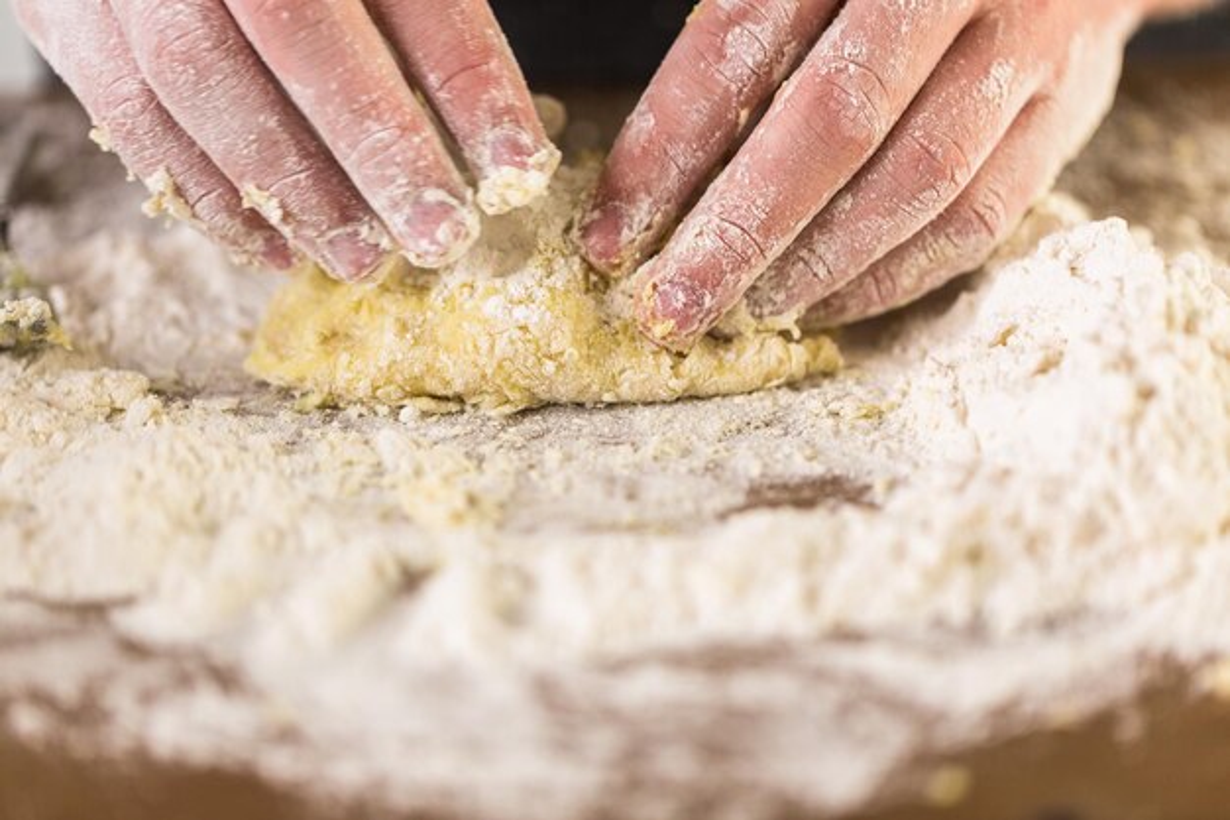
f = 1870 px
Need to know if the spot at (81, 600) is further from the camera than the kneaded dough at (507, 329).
No
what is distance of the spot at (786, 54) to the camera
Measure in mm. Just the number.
365
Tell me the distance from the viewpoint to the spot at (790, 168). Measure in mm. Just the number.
357
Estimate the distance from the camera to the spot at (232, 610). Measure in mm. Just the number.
315
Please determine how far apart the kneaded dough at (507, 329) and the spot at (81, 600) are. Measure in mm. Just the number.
99
